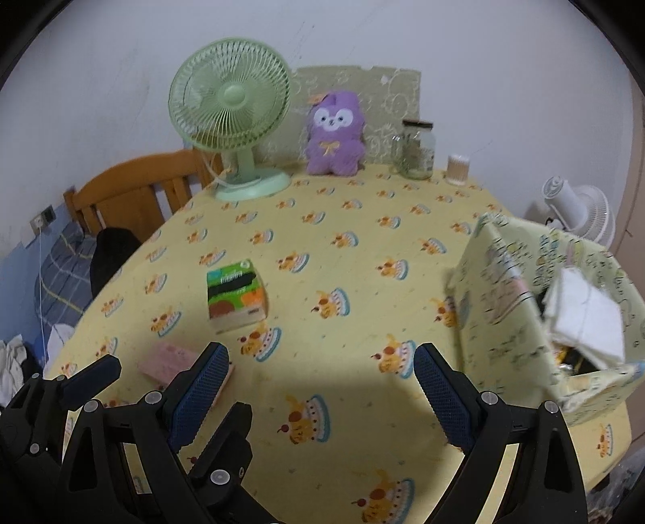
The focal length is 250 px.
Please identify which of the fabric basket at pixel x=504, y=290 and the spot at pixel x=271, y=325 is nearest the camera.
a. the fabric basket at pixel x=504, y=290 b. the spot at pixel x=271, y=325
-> a
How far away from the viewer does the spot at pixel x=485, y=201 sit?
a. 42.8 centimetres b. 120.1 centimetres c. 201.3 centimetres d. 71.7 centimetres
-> a
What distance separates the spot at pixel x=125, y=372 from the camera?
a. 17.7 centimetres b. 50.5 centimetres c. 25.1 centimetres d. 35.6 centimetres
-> a
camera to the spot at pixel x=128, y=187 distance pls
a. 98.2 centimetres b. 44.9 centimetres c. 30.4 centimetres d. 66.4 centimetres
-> d
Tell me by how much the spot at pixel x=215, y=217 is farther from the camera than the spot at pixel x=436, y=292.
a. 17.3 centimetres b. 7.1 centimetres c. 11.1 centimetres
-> a
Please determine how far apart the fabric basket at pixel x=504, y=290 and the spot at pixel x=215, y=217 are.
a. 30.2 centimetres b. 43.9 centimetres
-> b
